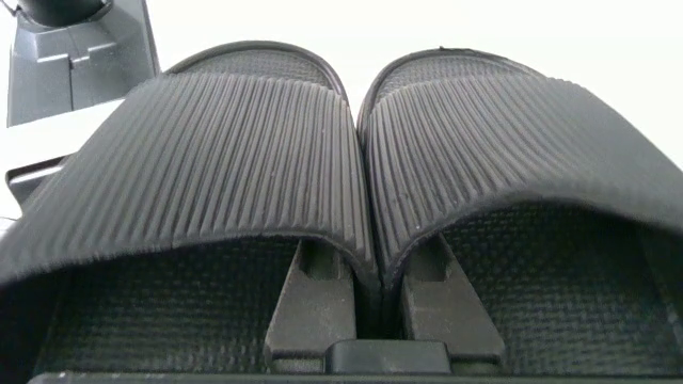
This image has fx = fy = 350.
Q: Measure how far the spot at (287,69) and the spot at (229,60) are from each other. Report lengths in centimetres. Digits only.
A: 2.2
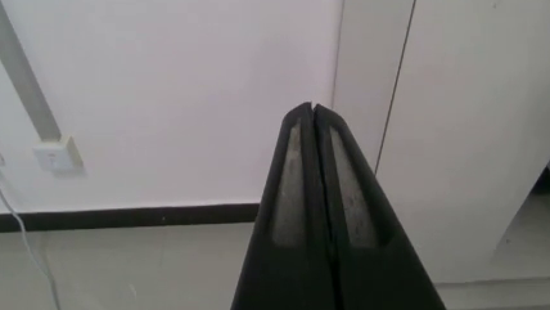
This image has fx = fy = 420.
Q: Measure how far the spot at (1,118) and the spot at (519,277) are from each other. Report lengths in centimetres. Digits only.
A: 118.0
